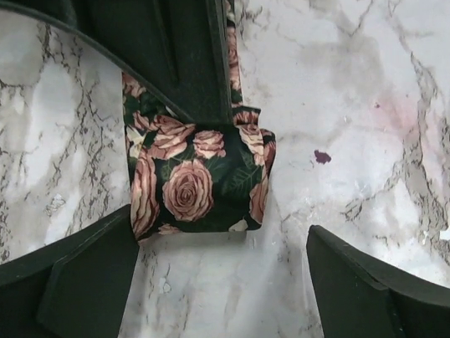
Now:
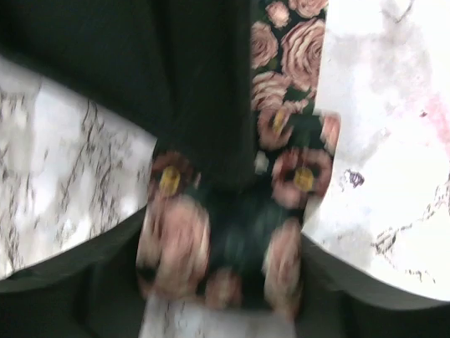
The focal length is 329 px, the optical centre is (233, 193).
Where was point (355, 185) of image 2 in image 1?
[323, 162]
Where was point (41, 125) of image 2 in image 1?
[38, 110]
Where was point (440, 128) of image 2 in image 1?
[392, 117]
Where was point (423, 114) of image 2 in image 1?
[377, 105]
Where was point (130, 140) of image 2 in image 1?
[121, 124]
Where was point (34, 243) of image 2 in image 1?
[24, 213]
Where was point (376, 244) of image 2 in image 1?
[345, 213]
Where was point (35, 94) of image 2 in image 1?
[34, 84]
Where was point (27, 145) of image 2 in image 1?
[23, 127]
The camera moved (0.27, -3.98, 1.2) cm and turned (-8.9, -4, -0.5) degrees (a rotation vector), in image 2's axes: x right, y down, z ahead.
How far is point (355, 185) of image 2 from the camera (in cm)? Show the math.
Match in image 1: (323, 162)
Lens distortion: small
Without the rotation = (323, 162) rotated by (8.9, 4, 0.5) degrees = (352, 109)
Shift in y = 109 - 185 = -76 px
Pixels from centre = 109 - 193 = -84 px
Depth = (focal length * move down - pixels from centre * move ahead) / shift = (329 * (-3.98) - (-84) * 1.2) / (-76) = (-1309.42 - (-100.8)) / (-76) = -1208.62 / (-76) = 15.9 cm
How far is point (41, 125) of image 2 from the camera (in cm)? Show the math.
Match in image 1: (38, 110)
Lens distortion: small
Without the rotation = (38, 110) rotated by (8.9, 4, 0.5) degrees = (60, 56)
Shift in y = 56 - 125 = -69 px
Pixels from centre = 56 - 193 = -137 px
Depth = (focal length * move down - pixels from centre * move ahead) / shift = (329 * (-3.98) - (-137) * 1.2) / (-69) = (-1309.42 - (-164.4)) / (-69) = -1145.02 / (-69) = 16.6 cm
